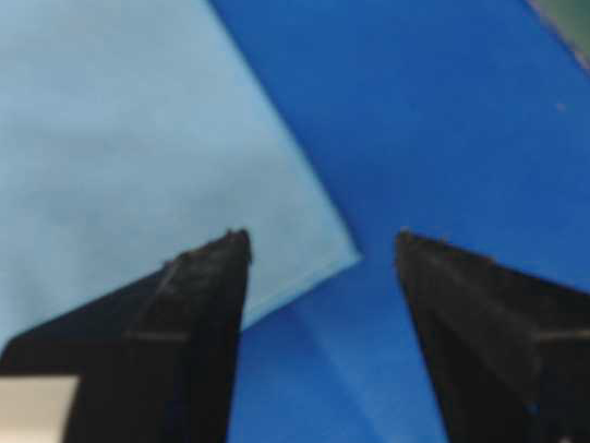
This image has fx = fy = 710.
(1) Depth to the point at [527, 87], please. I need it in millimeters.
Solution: 317
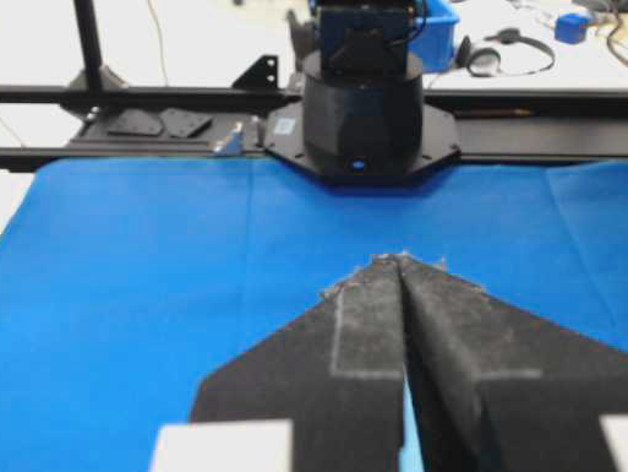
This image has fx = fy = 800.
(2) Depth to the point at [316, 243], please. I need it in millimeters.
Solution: 688
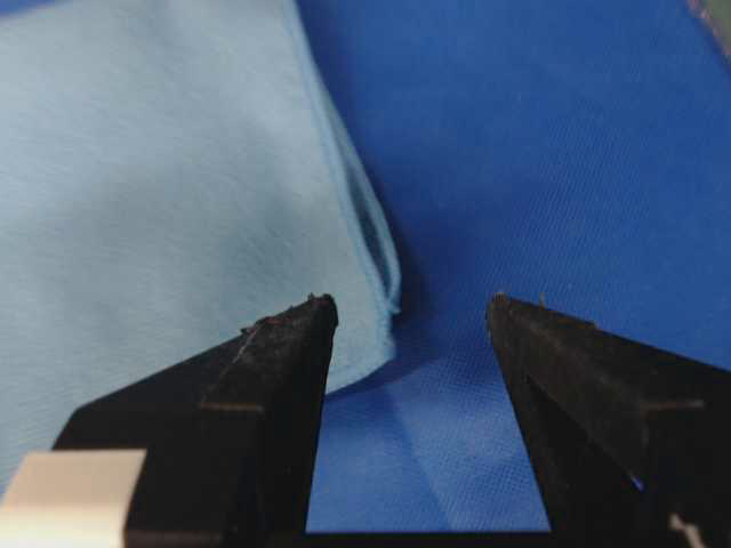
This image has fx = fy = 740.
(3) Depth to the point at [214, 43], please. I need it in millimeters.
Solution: 262
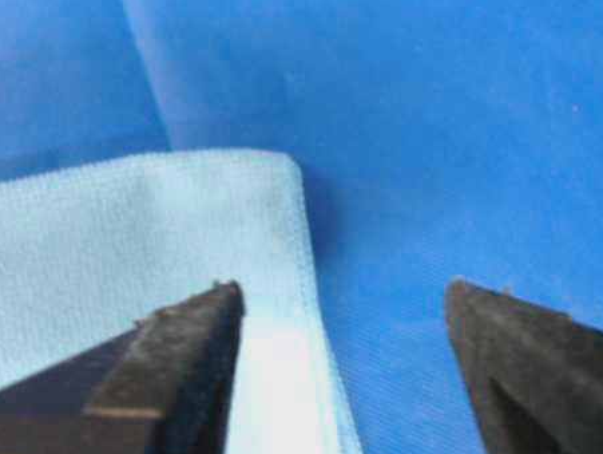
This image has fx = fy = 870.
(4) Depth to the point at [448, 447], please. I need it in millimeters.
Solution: 260
